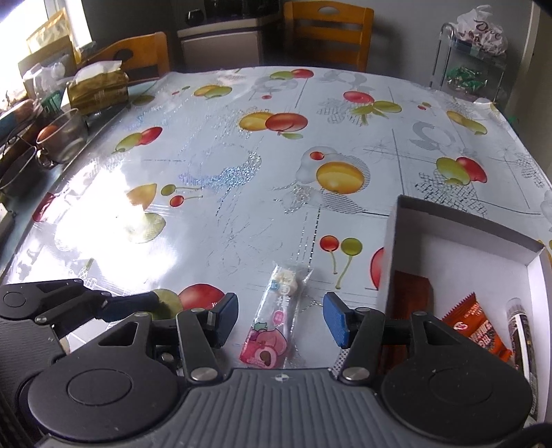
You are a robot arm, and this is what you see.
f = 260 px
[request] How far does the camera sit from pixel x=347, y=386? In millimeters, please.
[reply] ~52 millimeters
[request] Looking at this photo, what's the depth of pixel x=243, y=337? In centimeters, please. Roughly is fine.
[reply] ~19 centimeters
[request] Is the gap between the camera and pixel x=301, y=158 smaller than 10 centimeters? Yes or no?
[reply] no
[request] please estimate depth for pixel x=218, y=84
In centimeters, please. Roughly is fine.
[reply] ~47 centimeters
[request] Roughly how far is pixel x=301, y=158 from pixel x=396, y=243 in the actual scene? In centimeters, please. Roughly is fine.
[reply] ~15 centimeters
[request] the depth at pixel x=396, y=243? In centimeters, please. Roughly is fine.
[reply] ~22 centimeters
